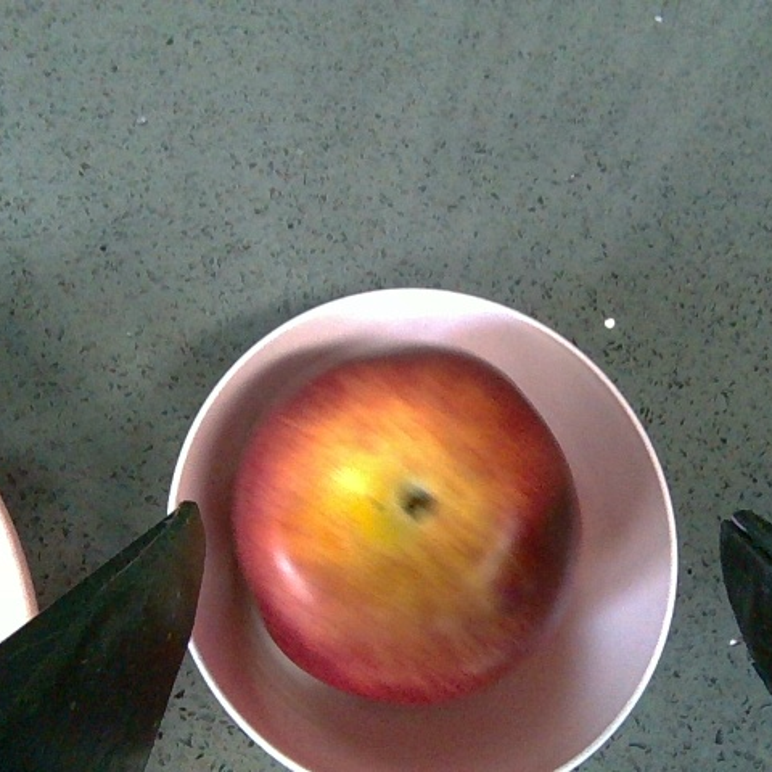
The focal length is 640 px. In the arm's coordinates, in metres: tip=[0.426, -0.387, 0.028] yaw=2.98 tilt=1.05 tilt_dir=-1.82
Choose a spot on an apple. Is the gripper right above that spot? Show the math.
Apple: at (404, 507)
Where the gripper would land: (433, 554)
Gap right in the image ~ -0.005 m
Gap up in the image ~ 0.007 m
Image right, in the arm's axes = (cos(yaw), sin(yaw)) = (cos(2.98), sin(2.98)) = (-0.987, 0.161)
Image up, in the arm's axes = (-sin(yaw), cos(yaw)) = (-0.161, -0.987)
Move = gap right * image right + gap up * image up = -0.005 * (-0.987, 0.161) + 0.007 * (-0.161, -0.987) = (0.004, -0.008) m
New position = tip + move = (0.426, -0.387) + (0.004, -0.008) = (0.430, -0.395) m
Distance to move = sqrt(0.004**2 + (-0.008)**2) = 0.009 m
Lined up (within 0.02 m)? 0.009 < 0.02, so yes
